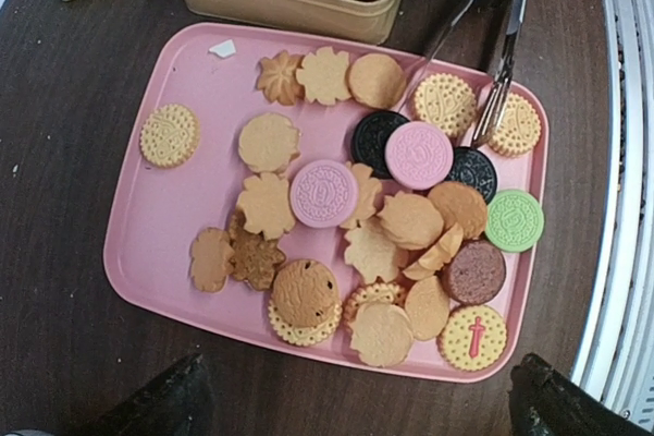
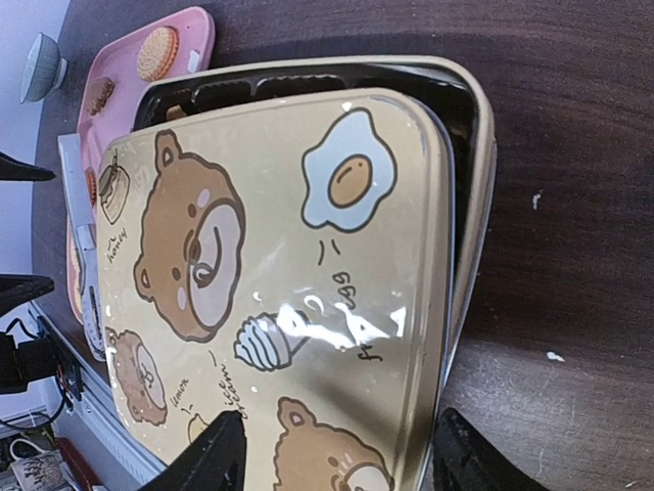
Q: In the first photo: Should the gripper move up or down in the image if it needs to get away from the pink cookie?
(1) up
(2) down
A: 2
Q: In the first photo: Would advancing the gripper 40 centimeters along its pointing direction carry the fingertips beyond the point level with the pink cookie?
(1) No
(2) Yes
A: 2
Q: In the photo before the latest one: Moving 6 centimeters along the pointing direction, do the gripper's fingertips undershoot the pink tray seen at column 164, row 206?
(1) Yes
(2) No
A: 1
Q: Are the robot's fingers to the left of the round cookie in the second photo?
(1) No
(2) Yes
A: 1
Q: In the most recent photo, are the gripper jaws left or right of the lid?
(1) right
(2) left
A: 1
